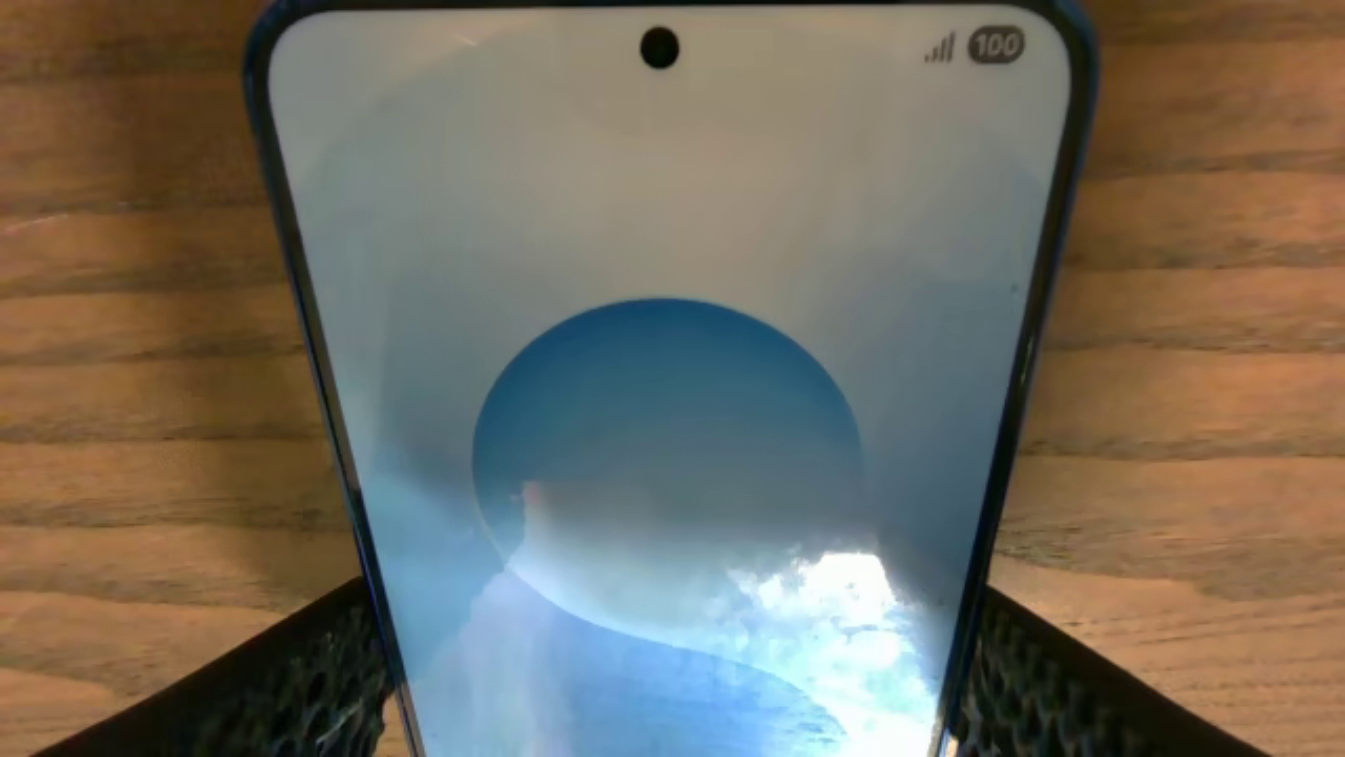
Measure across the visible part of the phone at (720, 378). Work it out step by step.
True span ≈ 7.7 cm
Endpoints: (316, 378), (1028, 378)
Apparent span = 1028 − 316 = 712 px
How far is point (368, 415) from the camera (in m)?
0.074
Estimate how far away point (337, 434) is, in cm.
7.7
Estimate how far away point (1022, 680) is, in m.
0.078
